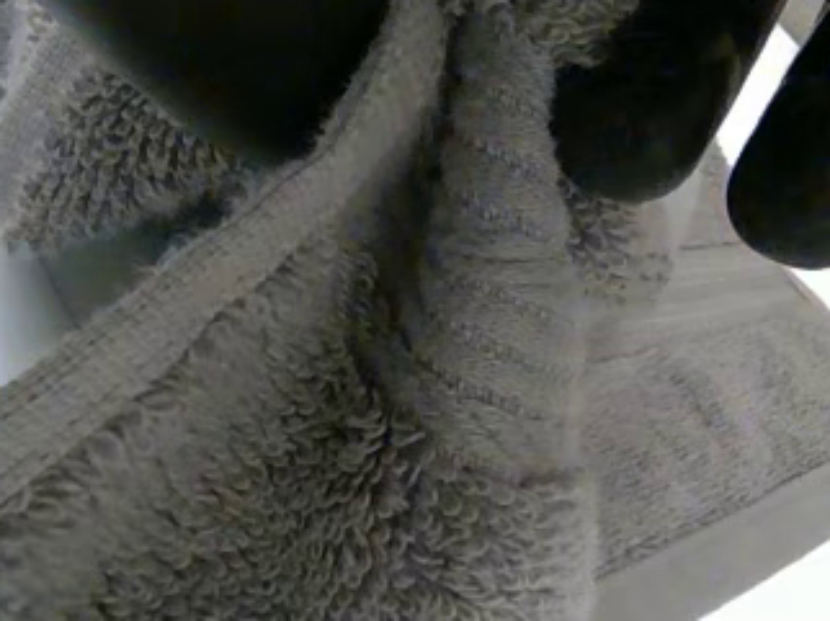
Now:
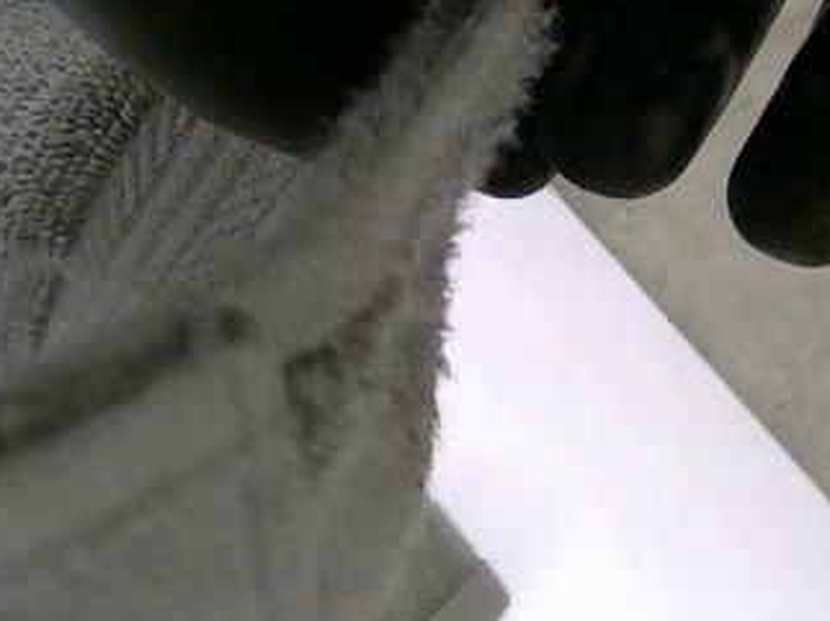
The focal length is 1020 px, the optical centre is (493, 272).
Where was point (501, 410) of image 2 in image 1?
out of view
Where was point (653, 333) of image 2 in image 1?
out of view
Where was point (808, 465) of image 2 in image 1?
out of view
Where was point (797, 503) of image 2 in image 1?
out of view
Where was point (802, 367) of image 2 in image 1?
out of view
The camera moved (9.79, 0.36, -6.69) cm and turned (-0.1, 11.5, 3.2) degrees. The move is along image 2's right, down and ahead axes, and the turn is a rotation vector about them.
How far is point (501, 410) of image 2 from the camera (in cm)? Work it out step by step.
Match in image 1: out of view, so can't triangulate
Depth by eye ≈ 51.8 cm
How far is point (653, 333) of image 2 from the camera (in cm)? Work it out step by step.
Match in image 1: out of view, so can't triangulate
Depth by eye ≈ 67.1 cm
